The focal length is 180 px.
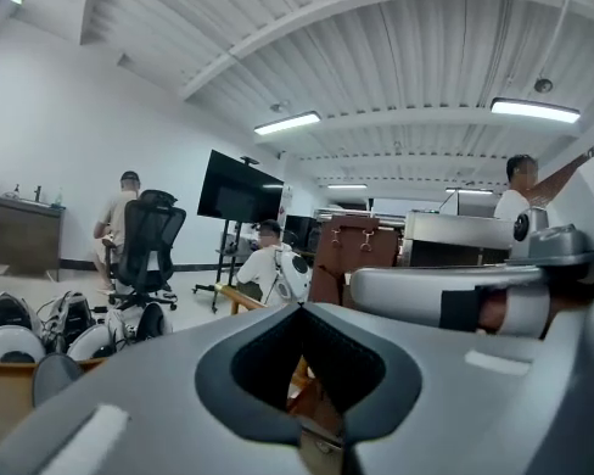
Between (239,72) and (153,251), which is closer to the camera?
(153,251)

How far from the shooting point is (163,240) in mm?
1348

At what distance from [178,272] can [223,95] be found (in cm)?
286.6

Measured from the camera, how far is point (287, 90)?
2.071 m

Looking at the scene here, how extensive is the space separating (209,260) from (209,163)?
1.940 metres

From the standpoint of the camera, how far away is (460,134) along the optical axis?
2.045m

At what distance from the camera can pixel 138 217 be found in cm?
110.3

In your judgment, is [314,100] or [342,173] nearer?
[314,100]

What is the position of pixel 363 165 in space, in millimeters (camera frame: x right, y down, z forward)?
(1609, -1737, 4063)

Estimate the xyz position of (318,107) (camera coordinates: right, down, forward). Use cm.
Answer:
(31.6, -195.3, 236.1)

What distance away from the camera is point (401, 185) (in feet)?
14.236

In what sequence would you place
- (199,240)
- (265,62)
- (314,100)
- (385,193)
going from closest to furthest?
1. (265,62)
2. (314,100)
3. (199,240)
4. (385,193)

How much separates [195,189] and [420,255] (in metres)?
3.048

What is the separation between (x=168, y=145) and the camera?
7.062ft

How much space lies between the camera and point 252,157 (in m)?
3.534

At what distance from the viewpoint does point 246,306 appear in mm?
463

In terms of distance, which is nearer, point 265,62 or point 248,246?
point 265,62

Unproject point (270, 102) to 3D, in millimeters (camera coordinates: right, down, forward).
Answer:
(-419, -2056, 2375)

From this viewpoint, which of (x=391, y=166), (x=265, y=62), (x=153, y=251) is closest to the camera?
(x=153, y=251)

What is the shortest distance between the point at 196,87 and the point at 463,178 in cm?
573.0

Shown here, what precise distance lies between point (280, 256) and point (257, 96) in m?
2.386

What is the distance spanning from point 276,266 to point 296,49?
2.244 m

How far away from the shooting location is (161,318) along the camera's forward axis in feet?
3.224
